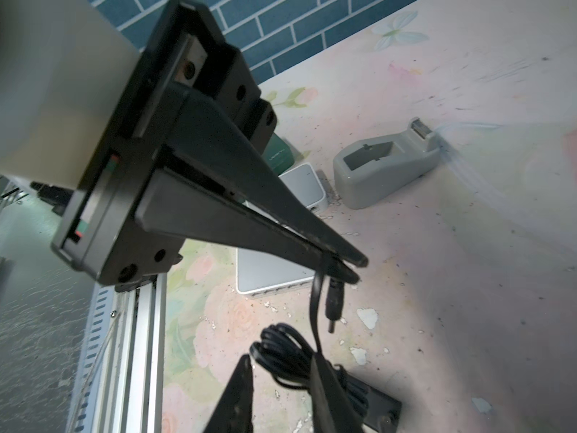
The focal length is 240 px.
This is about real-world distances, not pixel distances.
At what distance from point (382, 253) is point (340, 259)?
0.687 feet

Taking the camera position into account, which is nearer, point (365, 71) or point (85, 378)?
point (85, 378)

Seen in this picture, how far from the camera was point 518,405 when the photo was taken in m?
0.19

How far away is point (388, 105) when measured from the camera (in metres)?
0.39

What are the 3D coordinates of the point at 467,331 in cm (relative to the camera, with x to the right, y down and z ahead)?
(16.0, 9.6, 22.1)

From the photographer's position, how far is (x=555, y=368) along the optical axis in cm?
19.4

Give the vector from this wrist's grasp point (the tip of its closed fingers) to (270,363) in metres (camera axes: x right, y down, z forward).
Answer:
(-0.002, 0.000, 0.002)

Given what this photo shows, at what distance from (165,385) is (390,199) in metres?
0.34

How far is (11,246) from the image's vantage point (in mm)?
532

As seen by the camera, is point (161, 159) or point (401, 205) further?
point (401, 205)

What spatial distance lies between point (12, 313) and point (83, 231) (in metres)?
0.57

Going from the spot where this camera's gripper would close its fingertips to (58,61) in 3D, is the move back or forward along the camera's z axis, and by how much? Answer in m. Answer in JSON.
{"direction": "back", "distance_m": 0.029}

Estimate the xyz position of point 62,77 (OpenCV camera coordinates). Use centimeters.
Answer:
(-6.2, -3.6, 6.5)

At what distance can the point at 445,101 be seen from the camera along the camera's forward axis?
1.181ft

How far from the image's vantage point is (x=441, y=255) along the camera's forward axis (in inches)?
10.20

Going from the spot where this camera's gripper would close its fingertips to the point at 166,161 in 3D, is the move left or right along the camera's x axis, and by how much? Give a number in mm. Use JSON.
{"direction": "left", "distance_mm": 36}

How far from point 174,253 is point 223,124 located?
6.9cm

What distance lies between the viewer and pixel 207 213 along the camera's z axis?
0.261 feet

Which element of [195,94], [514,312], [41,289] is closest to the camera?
[195,94]

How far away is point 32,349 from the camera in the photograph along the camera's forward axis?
359mm

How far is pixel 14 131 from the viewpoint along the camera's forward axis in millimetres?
61

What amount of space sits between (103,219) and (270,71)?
1.963 feet

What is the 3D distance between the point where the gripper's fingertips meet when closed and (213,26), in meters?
0.12

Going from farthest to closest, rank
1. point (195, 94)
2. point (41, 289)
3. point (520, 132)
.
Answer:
point (41, 289), point (520, 132), point (195, 94)

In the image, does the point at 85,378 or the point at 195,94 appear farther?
the point at 85,378

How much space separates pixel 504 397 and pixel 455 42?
46.4 centimetres

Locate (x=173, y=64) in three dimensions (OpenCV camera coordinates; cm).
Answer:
(-4.2, -5.1, 8.9)
